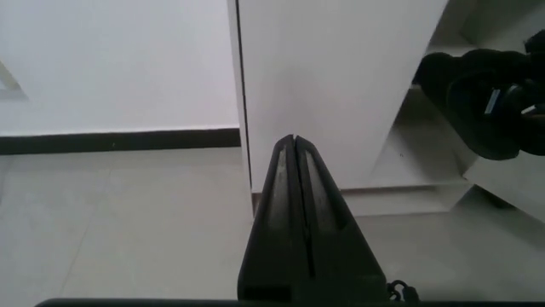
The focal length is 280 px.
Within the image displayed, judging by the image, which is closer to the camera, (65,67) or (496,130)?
(496,130)

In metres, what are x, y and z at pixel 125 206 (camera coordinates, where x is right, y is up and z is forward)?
(-0.325, -0.109, 0.614)

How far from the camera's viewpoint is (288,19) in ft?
0.918

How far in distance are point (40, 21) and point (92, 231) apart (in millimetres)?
408

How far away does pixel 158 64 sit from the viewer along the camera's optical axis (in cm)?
55.1

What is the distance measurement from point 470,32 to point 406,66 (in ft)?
1.013

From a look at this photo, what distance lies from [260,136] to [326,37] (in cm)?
16.1

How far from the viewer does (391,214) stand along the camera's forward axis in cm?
62.8

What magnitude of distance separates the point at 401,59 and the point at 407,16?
0.049m

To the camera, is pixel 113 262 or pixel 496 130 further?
pixel 113 262

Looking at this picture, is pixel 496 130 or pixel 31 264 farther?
pixel 31 264

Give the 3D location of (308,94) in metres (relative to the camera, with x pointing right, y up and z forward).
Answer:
(0.047, 0.080, 0.350)

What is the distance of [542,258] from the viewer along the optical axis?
1.891ft

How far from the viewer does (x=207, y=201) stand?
626mm

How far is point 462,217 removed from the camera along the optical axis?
62.9cm

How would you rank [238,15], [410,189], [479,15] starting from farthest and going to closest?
[410,189]
[479,15]
[238,15]

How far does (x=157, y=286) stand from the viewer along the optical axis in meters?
0.517

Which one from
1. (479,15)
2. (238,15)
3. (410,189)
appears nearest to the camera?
(238,15)

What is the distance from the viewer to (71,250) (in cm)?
55.6

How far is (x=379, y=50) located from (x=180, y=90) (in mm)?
427

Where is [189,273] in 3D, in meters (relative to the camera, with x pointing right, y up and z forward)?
(-0.158, -0.223, 0.533)

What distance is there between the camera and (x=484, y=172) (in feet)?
1.641

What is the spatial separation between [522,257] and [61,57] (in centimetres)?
102.0
